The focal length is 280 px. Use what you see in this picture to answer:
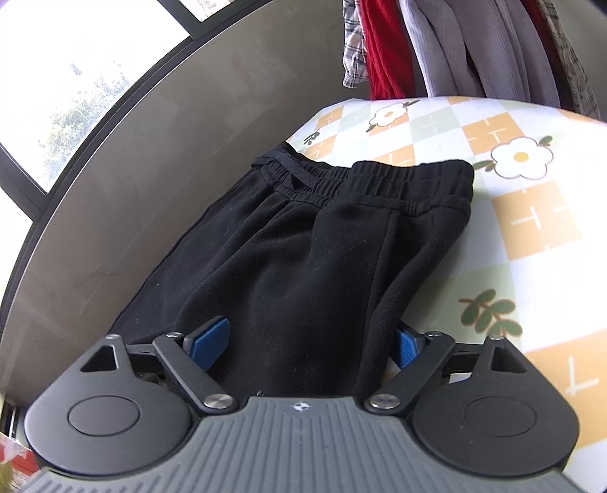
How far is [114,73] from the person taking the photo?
21.50 inches

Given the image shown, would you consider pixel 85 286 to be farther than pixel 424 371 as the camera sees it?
Yes

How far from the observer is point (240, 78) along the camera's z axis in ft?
1.852

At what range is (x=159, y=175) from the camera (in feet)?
1.974

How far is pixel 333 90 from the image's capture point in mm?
659

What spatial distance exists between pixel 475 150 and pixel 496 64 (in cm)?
18.7

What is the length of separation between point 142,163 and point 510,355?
71.7cm

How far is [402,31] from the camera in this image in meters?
0.257

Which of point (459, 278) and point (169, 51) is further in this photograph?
point (169, 51)

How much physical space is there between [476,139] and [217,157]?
58.3 centimetres

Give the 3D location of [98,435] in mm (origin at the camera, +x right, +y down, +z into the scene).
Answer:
(-41, 36, 37)

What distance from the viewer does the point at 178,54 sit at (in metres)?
0.555

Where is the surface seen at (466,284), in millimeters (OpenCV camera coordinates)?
(95, 17, 140)

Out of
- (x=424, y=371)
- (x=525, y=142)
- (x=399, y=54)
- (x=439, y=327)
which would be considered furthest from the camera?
(x=399, y=54)

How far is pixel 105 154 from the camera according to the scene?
1.703ft

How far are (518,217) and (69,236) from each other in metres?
0.861

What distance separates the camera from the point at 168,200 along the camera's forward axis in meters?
0.639
